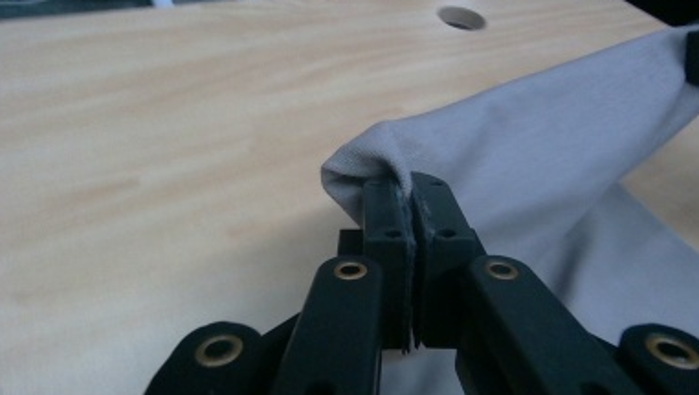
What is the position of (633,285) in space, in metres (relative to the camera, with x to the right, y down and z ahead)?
(0.155, 0.048, 0.209)

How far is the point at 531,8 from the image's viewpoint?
0.427 m

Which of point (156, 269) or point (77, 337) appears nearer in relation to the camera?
point (77, 337)

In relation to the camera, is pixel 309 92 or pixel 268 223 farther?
pixel 309 92

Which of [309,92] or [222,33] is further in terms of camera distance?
[222,33]

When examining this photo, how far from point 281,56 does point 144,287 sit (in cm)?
20.6

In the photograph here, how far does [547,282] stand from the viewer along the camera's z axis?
0.206 metres

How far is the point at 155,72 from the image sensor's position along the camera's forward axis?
288 millimetres

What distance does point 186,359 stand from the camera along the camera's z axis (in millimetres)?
58

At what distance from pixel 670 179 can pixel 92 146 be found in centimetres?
37.8

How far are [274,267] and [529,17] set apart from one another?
15.12 inches

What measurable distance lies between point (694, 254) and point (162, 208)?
306 mm

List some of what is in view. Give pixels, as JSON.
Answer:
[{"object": "trousers", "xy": [527, 147]}]

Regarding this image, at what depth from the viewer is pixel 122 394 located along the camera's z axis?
0.158 meters

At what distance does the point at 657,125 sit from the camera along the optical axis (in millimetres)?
175

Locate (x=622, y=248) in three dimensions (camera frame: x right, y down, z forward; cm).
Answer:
(15.9, 3.0, 22.4)

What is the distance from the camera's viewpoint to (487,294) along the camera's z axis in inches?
2.56

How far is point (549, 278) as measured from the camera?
20.8 centimetres
